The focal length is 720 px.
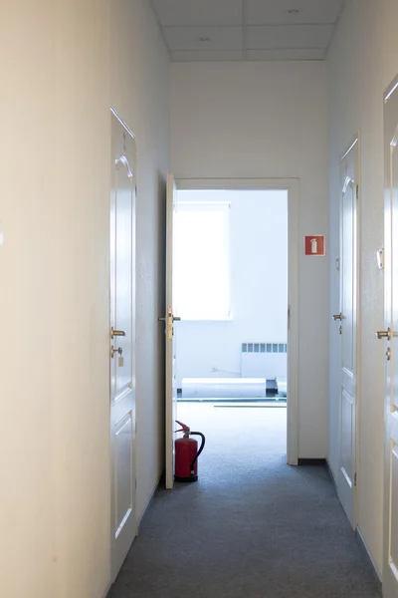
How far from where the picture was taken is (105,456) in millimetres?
3186

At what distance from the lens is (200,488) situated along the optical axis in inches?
202

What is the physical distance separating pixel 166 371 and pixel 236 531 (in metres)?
1.28

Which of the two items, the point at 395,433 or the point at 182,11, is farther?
the point at 182,11

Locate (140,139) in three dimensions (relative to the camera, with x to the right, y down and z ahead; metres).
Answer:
(-0.34, -0.94, 4.26)

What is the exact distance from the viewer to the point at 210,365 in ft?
32.4

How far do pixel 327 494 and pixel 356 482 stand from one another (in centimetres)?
96

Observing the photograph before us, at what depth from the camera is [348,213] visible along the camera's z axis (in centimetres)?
448

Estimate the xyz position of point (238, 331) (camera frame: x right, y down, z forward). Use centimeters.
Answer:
(54, 44, 991)

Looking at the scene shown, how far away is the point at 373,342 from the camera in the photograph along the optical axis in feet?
11.7

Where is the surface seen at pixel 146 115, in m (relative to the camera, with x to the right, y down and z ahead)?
(-0.33, -1.15, 4.53)

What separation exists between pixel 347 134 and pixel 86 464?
112 inches

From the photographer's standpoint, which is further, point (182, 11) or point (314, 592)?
point (182, 11)

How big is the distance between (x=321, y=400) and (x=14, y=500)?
4236 millimetres

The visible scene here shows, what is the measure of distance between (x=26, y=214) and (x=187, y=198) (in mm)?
8069

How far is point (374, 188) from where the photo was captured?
3.59m

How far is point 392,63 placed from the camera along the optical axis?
3.09 meters

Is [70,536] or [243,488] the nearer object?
[70,536]

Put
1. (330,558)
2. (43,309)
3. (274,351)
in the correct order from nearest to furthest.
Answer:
(43,309) < (330,558) < (274,351)

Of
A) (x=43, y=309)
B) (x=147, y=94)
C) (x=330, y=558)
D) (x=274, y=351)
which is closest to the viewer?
(x=43, y=309)

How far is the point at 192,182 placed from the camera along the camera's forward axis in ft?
19.5

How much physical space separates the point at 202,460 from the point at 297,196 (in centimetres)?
229

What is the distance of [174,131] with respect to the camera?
5.92 meters
